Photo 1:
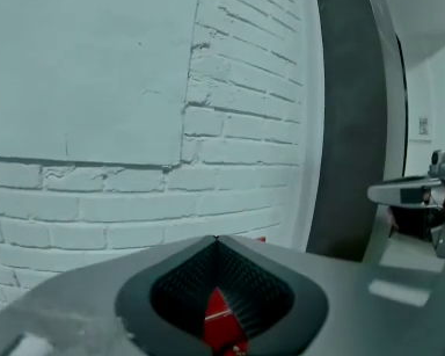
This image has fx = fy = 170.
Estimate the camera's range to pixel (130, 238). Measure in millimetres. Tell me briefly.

339 mm, roughly.

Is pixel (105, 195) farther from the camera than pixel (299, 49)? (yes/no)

No

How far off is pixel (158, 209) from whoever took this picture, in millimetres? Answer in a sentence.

It's 353 mm away.

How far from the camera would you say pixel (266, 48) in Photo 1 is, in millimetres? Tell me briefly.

Maybe 386 mm.

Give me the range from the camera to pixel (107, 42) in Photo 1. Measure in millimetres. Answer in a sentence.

It's about 219 mm away.

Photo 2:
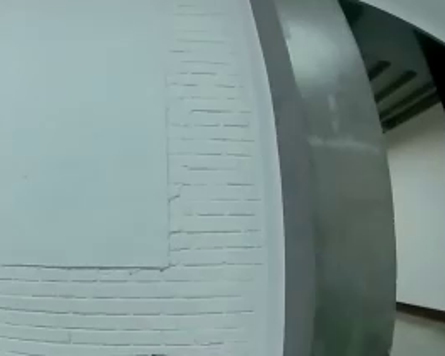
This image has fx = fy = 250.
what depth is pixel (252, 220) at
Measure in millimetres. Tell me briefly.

About 1021 mm.

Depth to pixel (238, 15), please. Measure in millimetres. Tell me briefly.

1317 mm from the camera.

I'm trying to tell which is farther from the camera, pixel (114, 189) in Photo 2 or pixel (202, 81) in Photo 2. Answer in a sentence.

Pixel (202, 81) in Photo 2, it's more distant.

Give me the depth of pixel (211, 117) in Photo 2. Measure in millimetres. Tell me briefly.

About 1101 mm from the camera.

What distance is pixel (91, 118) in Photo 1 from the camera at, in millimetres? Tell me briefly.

248 mm.

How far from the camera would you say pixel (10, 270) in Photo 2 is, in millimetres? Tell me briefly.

About 721 mm.

